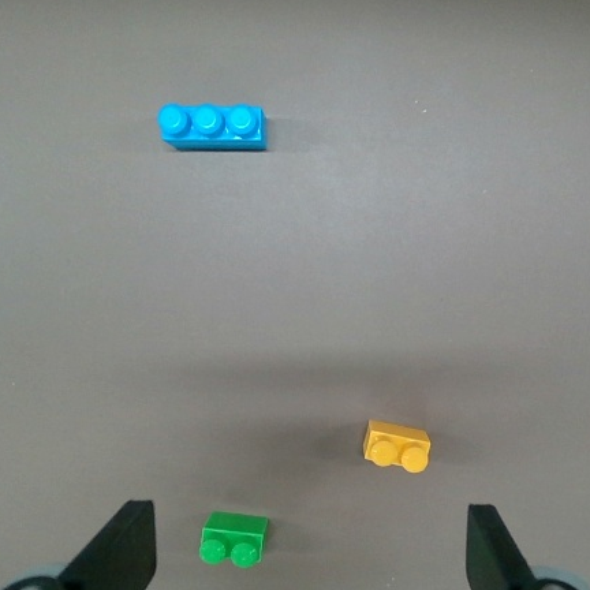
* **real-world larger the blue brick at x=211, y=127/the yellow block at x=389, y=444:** The blue brick.
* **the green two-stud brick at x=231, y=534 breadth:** 61 millimeters.
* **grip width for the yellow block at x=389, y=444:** 39 millimeters.
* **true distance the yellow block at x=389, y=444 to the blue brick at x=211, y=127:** 345 millimeters.
